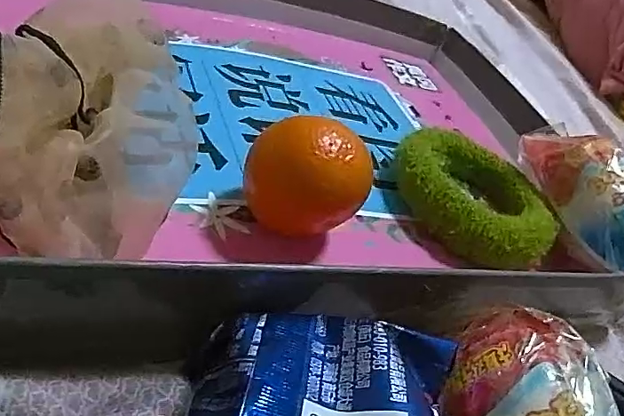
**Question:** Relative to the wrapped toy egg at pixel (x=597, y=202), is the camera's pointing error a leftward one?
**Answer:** yes

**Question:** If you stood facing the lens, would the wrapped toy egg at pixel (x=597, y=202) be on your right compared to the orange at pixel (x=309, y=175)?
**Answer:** no

